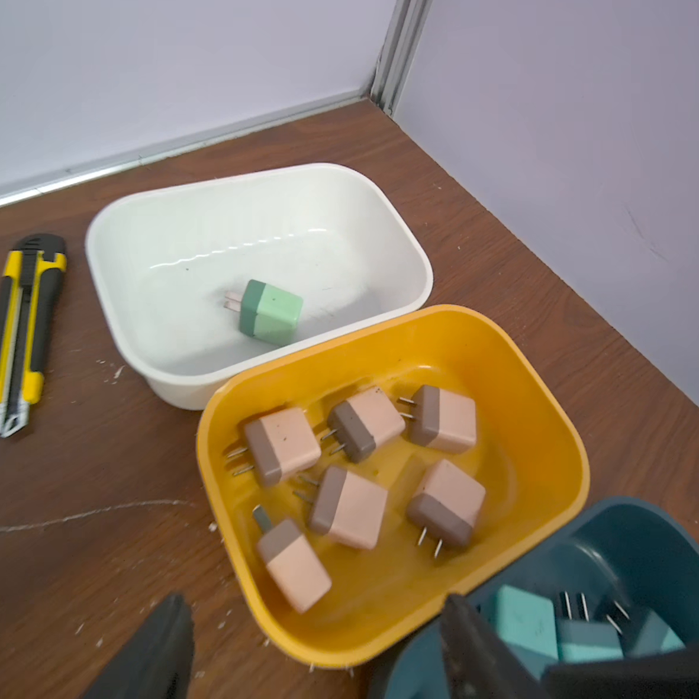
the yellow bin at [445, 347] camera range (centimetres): 34
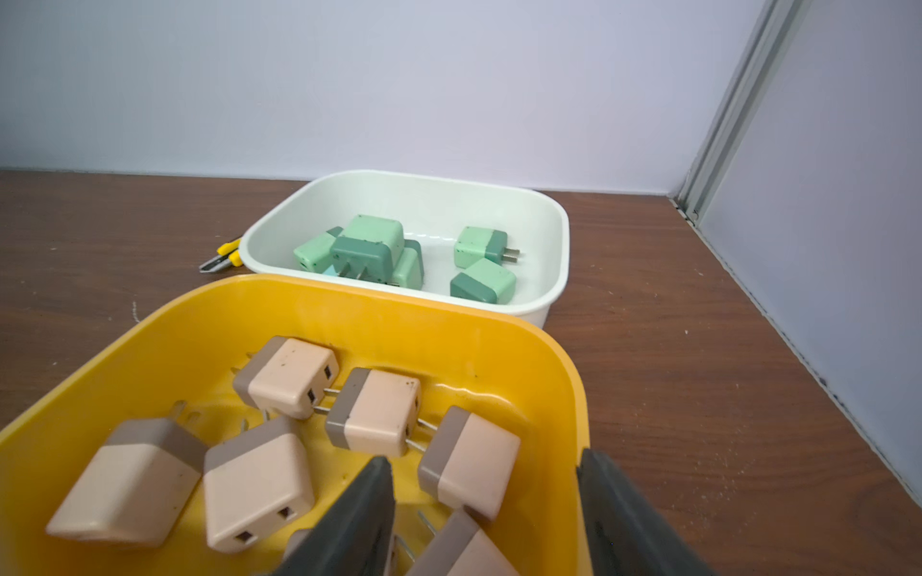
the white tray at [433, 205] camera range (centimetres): 34
